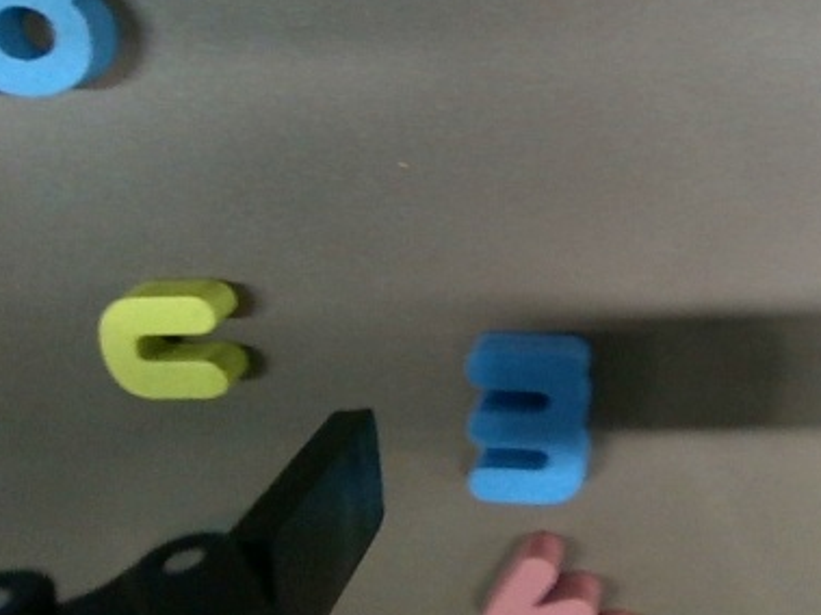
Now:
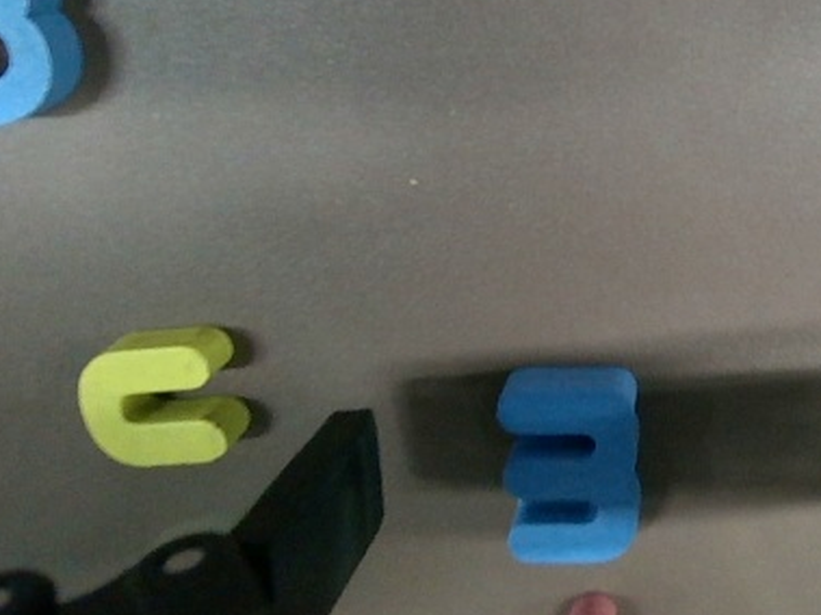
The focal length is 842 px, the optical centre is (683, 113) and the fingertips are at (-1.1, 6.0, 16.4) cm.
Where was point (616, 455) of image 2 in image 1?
[570, 412]
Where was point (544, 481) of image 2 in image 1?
[504, 432]
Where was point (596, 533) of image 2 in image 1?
[548, 479]
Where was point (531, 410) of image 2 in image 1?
[497, 369]
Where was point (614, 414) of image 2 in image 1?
[571, 376]
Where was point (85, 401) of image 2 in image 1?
[104, 339]
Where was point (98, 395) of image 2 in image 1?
[116, 334]
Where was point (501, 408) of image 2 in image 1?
[469, 365]
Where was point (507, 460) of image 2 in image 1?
[471, 409]
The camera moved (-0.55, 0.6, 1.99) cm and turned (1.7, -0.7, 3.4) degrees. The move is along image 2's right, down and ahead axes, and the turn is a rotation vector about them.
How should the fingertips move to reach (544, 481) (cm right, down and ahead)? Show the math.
In image 1: (504, 432)
Lens distortion: small, but the point shifts too little to triangulate reliably
Depth ≈ 14.8 cm
Right of the camera = (x - centre x) * depth / focal length = (544 - 683) * 14.8 / 842 = -2.4 cm
Down from the camera = (y - centre y) * depth / focal length = (481 - 113) * 14.8 / 842 = 6.5 cm
Offset = (right, down, depth) - fingertips = (-2.4, 6.5, 14.8) - (-1.1, 6.0, 16.4) = (-1.3, 0.5, -1.6) cm
Between the fingers? yes
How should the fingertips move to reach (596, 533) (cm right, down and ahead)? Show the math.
In image 1: (548, 479)
Lens distortion: small, but the point shifts too little to triangulate reliably
Depth ≈ 15.1 cm
Right of the camera = (x - centre x) * depth / focal length = (596 - 683) * 15.1 / 842 = -1.6 cm
Down from the camera = (y - centre y) * depth / focal length = (533 - 113) * 15.1 / 842 = 7.5 cm
Offset = (right, down, depth) - fingertips = (-1.6, 7.5, 15.1) - (-1.1, 6.0, 16.4) = (-0.5, 1.5, -1.3) cm
Between the fingers? maybe
